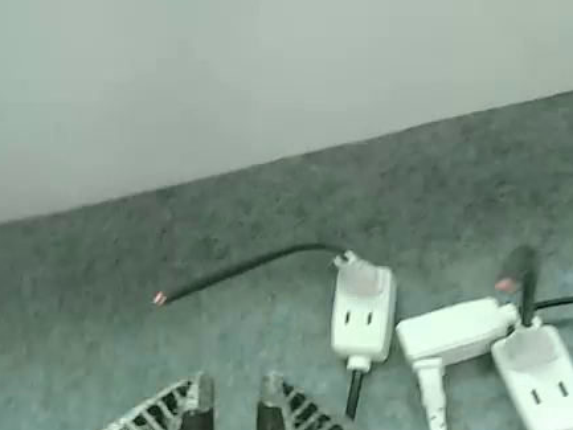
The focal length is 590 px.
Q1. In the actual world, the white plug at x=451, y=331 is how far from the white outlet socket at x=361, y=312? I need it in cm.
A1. ~4.8 centimeters

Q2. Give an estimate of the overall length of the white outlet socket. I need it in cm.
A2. I'd guess 5.8 centimeters.

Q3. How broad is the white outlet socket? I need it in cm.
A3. Best guess: 3.3 centimeters.

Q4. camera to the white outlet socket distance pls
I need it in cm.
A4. Roughly 31.4 centimeters.

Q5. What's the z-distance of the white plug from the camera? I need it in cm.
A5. Around 28.5 centimeters.

